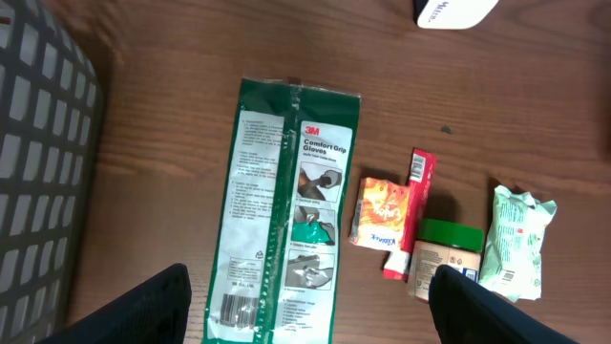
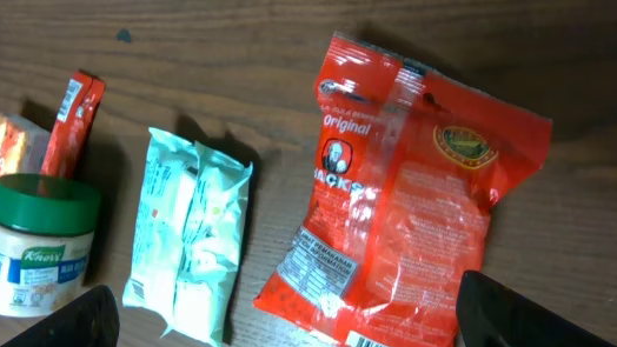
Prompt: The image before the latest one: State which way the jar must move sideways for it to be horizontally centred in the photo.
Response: left

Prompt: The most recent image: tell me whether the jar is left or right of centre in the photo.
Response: left

